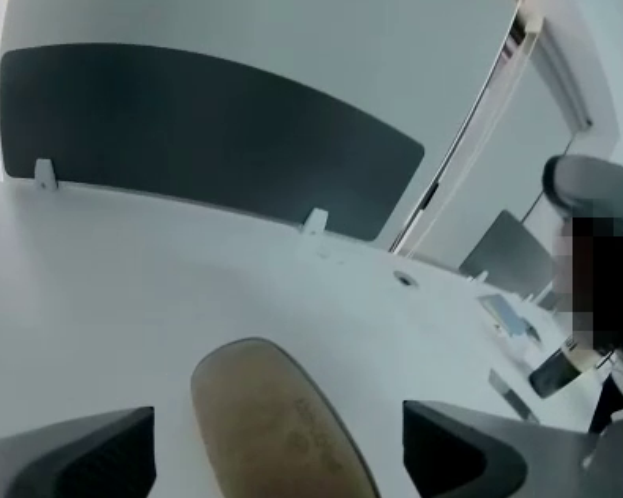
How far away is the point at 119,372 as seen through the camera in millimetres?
136

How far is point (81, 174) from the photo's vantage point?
31.4 cm

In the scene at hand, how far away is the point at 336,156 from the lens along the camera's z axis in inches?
16.88

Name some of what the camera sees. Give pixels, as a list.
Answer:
- case [286, 470]

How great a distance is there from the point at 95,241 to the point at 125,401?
0.227m

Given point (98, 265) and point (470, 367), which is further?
point (470, 367)

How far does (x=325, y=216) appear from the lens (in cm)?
48.4

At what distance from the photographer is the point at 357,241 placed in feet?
1.834

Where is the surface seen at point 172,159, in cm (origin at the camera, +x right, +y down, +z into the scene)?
(-22.6, -15.7, 36.0)

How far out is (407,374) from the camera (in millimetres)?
265

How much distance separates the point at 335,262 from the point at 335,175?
16.1 centimetres

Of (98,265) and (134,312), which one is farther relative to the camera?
(98,265)

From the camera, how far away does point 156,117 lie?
0.317 metres

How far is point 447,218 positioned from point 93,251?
1058mm

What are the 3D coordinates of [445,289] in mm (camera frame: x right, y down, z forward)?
(341, 92, 563)

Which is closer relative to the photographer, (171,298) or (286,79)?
(171,298)

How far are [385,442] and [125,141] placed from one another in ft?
1.770

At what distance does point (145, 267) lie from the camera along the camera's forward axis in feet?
0.806
